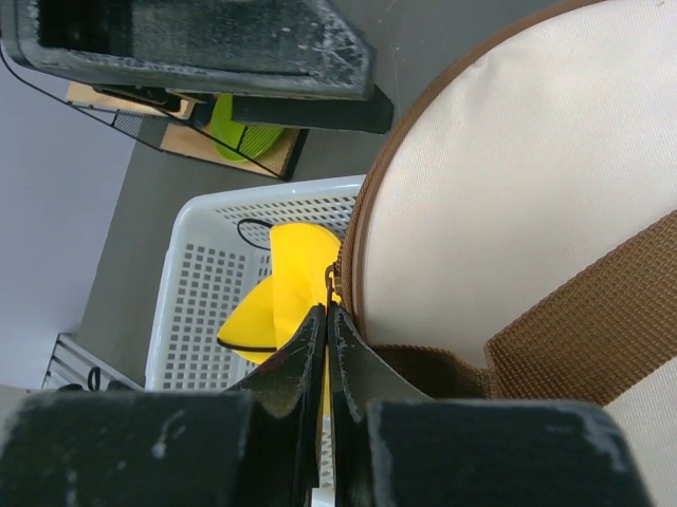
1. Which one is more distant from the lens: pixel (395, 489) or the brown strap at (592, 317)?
the brown strap at (592, 317)
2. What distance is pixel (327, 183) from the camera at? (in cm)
36.4 cm
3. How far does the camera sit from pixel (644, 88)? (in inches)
4.6 in
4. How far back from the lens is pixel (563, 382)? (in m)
0.121 m
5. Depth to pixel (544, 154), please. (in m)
0.123 m
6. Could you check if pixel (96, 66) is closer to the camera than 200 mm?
yes
